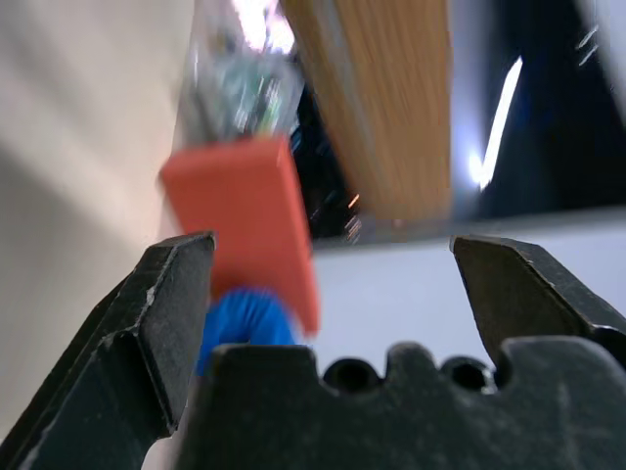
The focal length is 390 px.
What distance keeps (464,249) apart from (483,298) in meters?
0.016

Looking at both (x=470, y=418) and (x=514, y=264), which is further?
(x=514, y=264)

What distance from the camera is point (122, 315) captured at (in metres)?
0.061

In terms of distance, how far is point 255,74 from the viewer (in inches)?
14.67

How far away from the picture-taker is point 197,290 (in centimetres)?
8.6

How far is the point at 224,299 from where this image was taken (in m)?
0.311

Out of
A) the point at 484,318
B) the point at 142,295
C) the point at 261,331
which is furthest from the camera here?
the point at 261,331

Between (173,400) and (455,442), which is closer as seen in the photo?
(455,442)

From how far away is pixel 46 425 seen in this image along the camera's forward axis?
5.0cm

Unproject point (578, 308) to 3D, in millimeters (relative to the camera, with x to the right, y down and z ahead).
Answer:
(43, 12, 61)

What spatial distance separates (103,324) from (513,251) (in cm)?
7.6

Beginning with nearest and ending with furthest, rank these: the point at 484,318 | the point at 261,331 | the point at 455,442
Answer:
1. the point at 455,442
2. the point at 484,318
3. the point at 261,331

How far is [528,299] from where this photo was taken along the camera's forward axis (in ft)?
0.234

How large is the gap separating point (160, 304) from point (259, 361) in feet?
0.076

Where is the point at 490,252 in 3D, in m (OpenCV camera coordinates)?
(0.041, 0.004, 0.087)

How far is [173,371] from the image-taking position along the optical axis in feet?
0.224

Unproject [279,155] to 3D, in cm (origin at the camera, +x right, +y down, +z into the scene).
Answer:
(-2.3, -6.3, 30.8)

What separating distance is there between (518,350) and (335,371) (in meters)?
0.027

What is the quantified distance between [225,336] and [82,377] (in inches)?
10.06

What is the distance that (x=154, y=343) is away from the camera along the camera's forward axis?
0.203 feet

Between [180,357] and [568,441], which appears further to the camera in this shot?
[180,357]

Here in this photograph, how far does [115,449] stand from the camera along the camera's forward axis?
0.058 m
